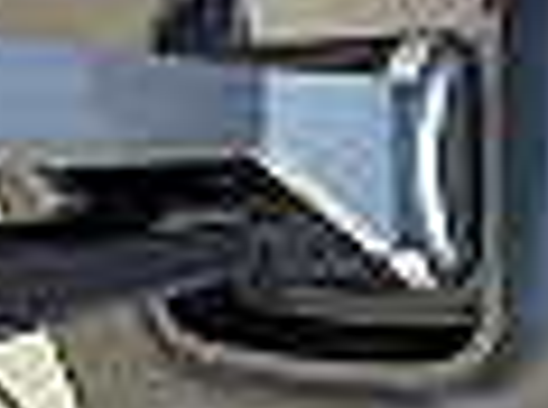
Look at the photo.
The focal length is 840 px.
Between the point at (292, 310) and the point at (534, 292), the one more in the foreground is the point at (534, 292).
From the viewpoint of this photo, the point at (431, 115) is 0.356 m away.
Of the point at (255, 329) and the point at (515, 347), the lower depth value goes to the point at (515, 347).
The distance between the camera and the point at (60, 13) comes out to 0.596 m.
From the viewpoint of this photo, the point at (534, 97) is 0.387 m away.
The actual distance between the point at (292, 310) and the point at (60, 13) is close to 0.259 m.
